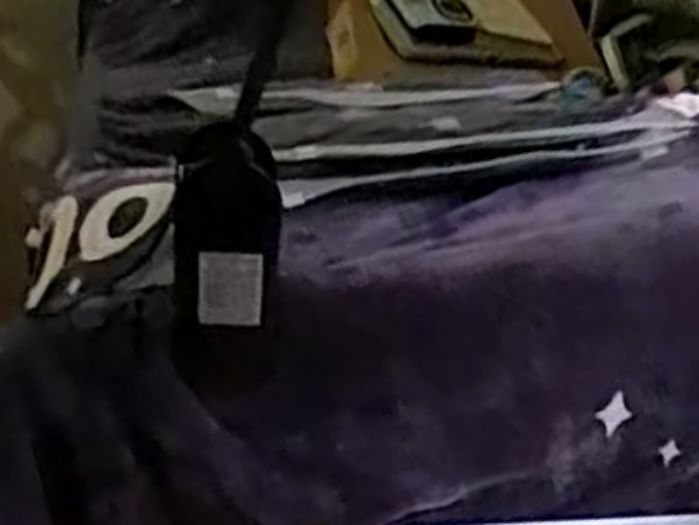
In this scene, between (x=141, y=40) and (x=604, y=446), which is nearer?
(x=604, y=446)

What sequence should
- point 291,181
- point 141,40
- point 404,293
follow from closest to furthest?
point 404,293
point 291,181
point 141,40

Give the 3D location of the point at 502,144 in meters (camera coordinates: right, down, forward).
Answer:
(0.101, -0.077, 0.755)

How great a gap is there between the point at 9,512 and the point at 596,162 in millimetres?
422

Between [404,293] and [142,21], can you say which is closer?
[404,293]

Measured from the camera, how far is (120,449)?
61.5cm

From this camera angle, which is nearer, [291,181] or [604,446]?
[604,446]

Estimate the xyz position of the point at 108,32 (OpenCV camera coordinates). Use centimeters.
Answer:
(-30.1, -28.8, 153.0)

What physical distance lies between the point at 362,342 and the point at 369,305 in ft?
0.07

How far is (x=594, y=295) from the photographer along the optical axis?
23.19 inches

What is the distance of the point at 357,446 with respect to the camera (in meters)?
0.62

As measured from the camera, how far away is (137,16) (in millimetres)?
1453

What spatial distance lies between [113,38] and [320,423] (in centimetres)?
101.9

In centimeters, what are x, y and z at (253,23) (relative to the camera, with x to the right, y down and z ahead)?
(-10.8, -27.3, 137.6)

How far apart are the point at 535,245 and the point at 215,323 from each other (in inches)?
6.85

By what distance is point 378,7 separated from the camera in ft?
4.33

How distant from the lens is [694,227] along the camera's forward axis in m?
0.62

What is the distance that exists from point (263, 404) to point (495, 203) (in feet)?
0.74

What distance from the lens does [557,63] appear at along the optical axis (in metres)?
1.22

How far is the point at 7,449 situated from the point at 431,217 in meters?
0.30

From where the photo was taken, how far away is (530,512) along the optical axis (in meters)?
0.65

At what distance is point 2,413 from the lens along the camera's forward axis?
59.9 centimetres

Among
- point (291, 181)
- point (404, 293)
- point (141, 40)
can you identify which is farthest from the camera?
point (141, 40)
